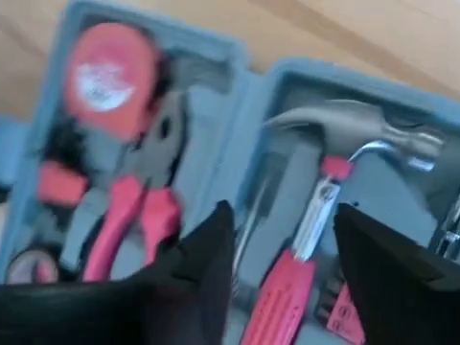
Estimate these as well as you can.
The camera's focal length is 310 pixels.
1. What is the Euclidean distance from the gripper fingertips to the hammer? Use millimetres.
roughly 73 mm
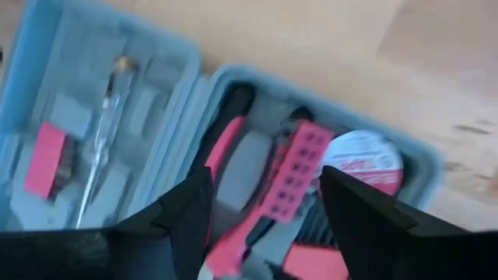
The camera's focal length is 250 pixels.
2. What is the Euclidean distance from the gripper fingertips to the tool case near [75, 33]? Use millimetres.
roughly 169 mm
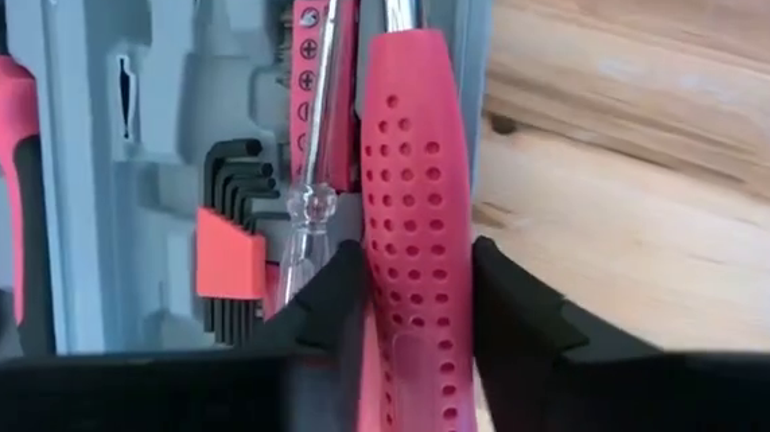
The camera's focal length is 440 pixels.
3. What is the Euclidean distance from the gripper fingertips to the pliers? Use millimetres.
roughly 136 mm
